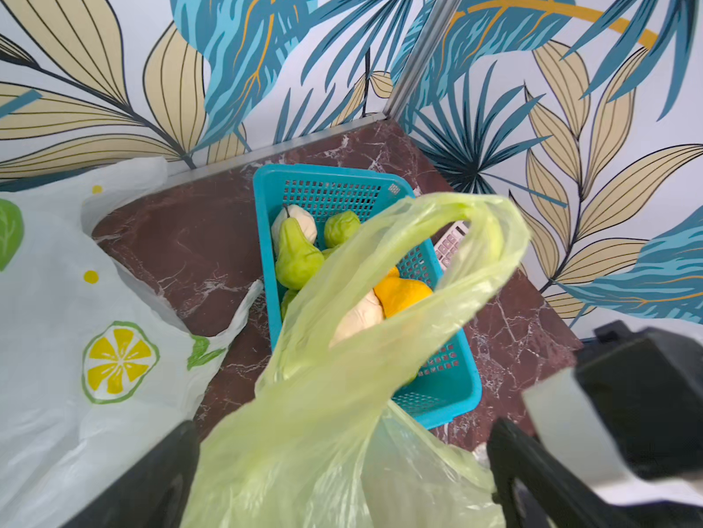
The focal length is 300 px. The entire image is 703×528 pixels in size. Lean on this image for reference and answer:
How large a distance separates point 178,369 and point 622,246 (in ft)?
2.507

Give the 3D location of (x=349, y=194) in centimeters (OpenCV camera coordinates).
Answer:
(-0.5, -11.1, 50.2)

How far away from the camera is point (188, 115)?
0.435 m

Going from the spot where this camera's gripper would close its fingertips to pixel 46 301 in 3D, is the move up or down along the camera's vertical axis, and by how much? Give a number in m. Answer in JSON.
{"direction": "up", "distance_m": 0.021}

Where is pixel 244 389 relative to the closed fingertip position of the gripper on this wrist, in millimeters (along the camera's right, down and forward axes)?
(-137, 103, 286)

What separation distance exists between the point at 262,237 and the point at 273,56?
0.950ft

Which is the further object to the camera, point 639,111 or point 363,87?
point 363,87

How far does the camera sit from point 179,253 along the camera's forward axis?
42.4 centimetres

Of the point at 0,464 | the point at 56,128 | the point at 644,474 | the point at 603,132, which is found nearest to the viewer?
the point at 644,474

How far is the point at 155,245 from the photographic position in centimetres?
41.6

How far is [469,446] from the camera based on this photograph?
0.462 metres

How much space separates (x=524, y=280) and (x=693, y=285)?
25.6 cm

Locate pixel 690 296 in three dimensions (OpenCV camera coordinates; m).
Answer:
(0.606, 0.054, 0.544)

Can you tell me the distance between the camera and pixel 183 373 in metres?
0.294

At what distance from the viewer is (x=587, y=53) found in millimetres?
508

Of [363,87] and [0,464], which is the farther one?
[363,87]

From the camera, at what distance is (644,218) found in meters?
0.543

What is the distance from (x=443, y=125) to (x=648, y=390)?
758 mm

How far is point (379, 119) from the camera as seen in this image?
781mm

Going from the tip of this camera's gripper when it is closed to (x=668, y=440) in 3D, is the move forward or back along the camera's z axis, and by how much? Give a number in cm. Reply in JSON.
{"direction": "back", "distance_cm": 1.8}

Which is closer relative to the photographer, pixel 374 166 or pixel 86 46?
pixel 86 46

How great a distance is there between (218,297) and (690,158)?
751mm

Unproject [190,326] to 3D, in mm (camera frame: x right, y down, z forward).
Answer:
(-215, 78, 389)

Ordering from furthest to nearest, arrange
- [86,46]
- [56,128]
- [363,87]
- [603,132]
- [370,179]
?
[363,87], [603,132], [370,179], [56,128], [86,46]

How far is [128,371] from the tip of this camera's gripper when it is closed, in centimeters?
24.4

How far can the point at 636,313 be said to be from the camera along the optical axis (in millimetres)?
613

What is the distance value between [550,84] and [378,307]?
0.515 meters
